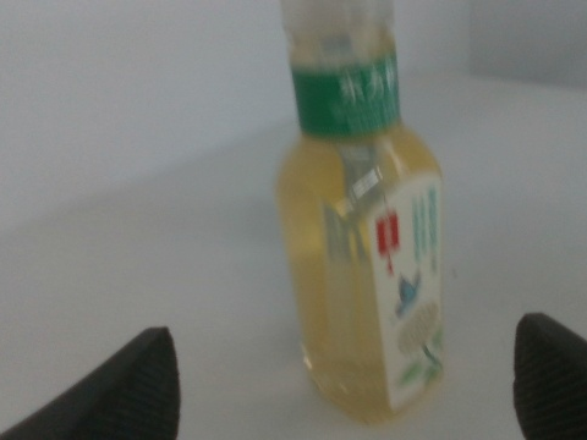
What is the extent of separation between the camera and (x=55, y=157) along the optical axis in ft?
1.71

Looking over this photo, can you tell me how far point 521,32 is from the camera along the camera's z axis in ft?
2.56

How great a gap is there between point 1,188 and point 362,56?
416mm

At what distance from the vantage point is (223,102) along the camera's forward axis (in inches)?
23.93

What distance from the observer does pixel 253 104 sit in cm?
63.3

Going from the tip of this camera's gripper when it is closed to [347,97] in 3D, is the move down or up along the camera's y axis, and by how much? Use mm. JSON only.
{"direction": "up", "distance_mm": 76}

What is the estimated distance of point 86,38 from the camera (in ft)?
1.67

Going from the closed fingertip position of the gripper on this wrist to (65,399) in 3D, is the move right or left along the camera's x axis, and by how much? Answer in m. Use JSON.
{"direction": "left", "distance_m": 0.047}

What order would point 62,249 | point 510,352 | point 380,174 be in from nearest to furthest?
point 380,174, point 510,352, point 62,249

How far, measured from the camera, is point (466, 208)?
0.45m

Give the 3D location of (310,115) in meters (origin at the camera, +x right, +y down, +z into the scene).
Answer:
(0.006, -0.041, 0.214)

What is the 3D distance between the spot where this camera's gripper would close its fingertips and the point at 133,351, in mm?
44

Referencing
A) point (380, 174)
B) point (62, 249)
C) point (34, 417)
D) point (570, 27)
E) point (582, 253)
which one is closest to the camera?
point (34, 417)

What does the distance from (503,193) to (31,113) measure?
1.355 feet

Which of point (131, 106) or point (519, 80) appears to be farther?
point (519, 80)

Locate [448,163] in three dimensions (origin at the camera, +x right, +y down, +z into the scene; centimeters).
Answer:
(15.2, -5.6, 53.8)

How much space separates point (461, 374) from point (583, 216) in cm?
19.0

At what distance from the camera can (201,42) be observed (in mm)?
574

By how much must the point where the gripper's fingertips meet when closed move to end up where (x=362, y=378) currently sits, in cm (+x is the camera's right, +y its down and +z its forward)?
(2.2, 4.7, 15.2)

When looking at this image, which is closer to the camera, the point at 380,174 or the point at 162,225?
the point at 380,174

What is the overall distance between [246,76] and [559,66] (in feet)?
1.47

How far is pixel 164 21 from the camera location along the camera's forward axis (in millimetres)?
546

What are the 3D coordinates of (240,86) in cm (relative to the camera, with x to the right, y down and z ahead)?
(-5.8, -14.8, 61.6)

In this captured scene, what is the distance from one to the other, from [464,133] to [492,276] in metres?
0.28

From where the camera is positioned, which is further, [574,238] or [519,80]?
[519,80]

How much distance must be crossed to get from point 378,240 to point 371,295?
0.03 meters

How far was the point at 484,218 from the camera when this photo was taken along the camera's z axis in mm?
433
